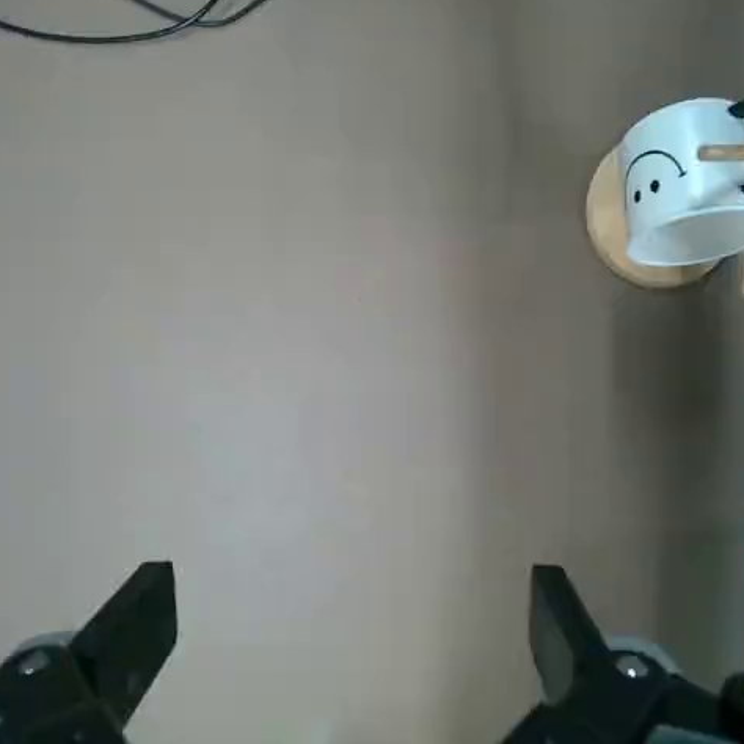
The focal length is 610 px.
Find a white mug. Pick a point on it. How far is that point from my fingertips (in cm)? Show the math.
Where the fingertips would meet: pixel (356, 573), depth ≈ 15.6 cm
White mug: pixel (694, 211), depth ≈ 38.8 cm
Forward = object depth - fingertip depth = 38.8 - 15.6 = 23.2 cm
Right of the fingertips ≈ 20.4 cm
Down from the fingertips ≈ -15.7 cm
Straight-line distance = √(forward² + right² + down²) = √(23.2² + 20.4² + (-15.7)²) = 34.7 cm
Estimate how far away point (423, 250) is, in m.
0.602
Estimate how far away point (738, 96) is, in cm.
58.7
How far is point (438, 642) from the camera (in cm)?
64.6
